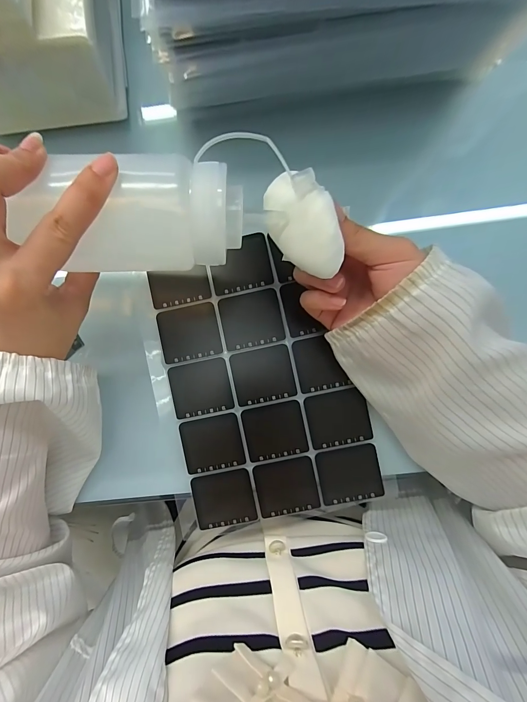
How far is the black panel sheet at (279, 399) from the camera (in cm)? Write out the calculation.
Edge pixels: (247, 235), (313, 510)
Real span ≈ 26.3 cm
Apparent span = √((313 - 247)² + (510 - 235)²) = 283 px
Focal length ≈ 310 px
Distance = focal length × real span / apparent span = 310 × 26.3 / 283 = 28.8 cm
